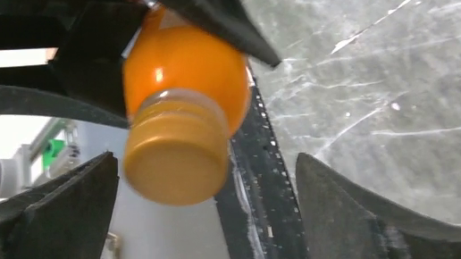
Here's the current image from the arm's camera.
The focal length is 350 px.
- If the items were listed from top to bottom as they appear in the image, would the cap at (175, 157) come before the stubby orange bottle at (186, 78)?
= no
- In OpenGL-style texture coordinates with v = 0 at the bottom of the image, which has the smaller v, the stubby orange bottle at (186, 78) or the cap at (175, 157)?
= the cap
